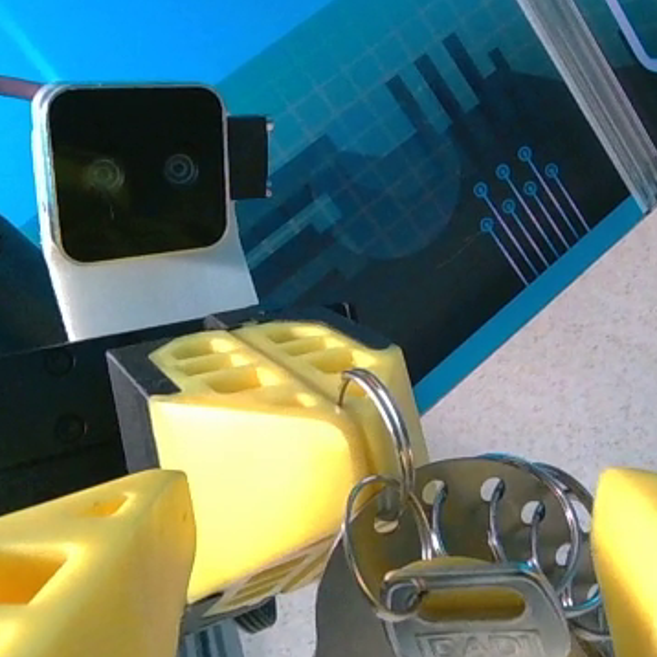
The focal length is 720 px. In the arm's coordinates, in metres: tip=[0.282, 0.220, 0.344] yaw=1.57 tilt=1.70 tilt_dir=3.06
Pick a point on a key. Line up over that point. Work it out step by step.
Key: pixel (485, 615)
Spot straight below the gripper: (465, 600)
Offset right in the image ≈ 0.002 m
Offset up in the image ≈ -0.001 m
Image right, in the arm's axes = (cos(yaw), sin(yaw)) = (cos(1.57), sin(1.57)) = (0.001, 1.000)
Image up, in the arm's axes = (-sin(yaw), cos(yaw)) = (-1.000, 0.001)
Move = offset right * image right + offset up * image up = 0.002 * (0.001, 1.000) + (-0.001) * (-1.000, 0.001) = (0.001, 0.002) m
Goal = tip + move = (0.282, 0.220) + (0.001, 0.002) = (0.283, 0.222) m
Distance to move = sqrt(0.001^2 + 0.002^2) = 0.002 m
Lined up before moving (within 0.02 m)? 0.002 < 0.02, so yes
